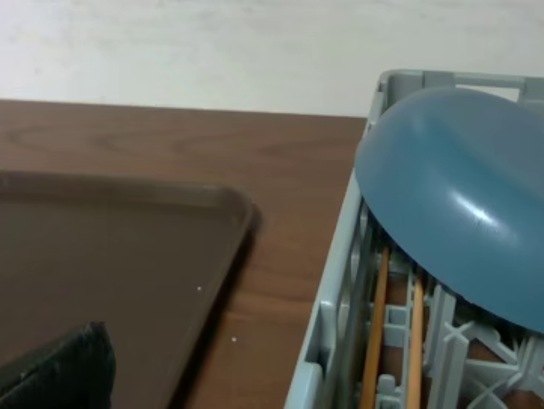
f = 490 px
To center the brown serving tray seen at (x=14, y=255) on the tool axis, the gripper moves 25.6cm to the left and 13.5cm down.
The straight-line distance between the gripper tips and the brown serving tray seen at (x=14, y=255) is 37.9cm.
